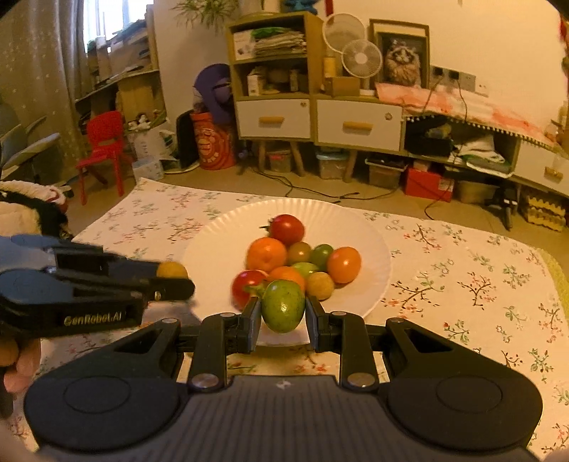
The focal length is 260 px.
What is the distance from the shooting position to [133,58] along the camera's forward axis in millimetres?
1436

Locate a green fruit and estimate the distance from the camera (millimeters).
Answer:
(283, 305), 135 millimeters

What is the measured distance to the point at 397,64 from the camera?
3.109ft

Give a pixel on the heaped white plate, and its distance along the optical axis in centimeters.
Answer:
(370, 227), 28.4 centimeters

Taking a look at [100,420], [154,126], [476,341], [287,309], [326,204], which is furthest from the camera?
[154,126]

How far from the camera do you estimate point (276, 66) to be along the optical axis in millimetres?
1077

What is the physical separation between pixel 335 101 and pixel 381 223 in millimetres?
830

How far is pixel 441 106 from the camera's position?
2.652 feet

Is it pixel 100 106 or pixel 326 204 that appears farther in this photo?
pixel 100 106

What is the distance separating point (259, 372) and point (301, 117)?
1088 millimetres

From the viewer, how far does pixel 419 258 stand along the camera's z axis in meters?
0.288

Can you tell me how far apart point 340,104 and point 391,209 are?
479mm

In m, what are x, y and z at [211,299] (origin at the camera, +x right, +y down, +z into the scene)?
(-0.064, 0.052, 0.231)

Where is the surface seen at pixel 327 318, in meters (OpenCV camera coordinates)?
(0.018, 0.031, 0.104)

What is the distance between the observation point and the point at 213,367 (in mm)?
62

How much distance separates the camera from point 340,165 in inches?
46.10

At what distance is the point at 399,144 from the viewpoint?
96.4 centimetres

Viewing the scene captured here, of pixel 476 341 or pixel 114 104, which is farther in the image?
pixel 114 104

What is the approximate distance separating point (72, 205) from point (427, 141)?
2028 millimetres
